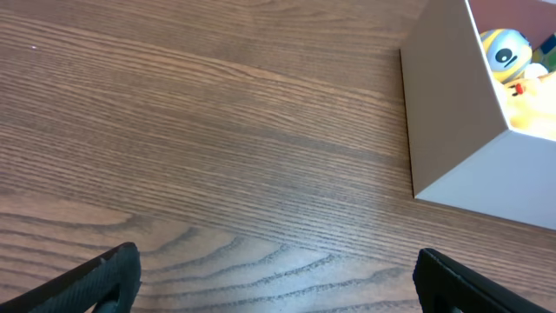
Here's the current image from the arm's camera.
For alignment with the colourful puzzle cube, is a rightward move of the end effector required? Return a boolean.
True
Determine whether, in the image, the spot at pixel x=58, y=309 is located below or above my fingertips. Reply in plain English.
In the image, the spot at pixel x=58, y=309 is below the fingertips.
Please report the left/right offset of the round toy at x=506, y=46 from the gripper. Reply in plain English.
Compared with the fingertips, the round toy at x=506, y=46 sits off to the side by 8.2 inches to the right.
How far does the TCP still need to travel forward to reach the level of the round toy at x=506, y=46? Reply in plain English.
The along-axis distance from the fingertips to the round toy at x=506, y=46 works out to 8.1 inches.
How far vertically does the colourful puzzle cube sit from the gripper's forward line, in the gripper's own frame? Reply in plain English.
Measured in the wrist cam image, the colourful puzzle cube's vertical distance from the end effector's aim line is 1.4 inches up.
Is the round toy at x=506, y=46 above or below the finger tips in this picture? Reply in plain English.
In the picture, the round toy at x=506, y=46 is above the finger tips.
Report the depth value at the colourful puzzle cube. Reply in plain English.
Relative to the camera, the colourful puzzle cube sits at a depth of 11.1 inches.
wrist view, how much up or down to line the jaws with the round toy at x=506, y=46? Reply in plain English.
Viewed through the wrist-mounted camera, the round toy at x=506, y=46 is displaced vertically from the gripper's boresight by 2.0 inches up.
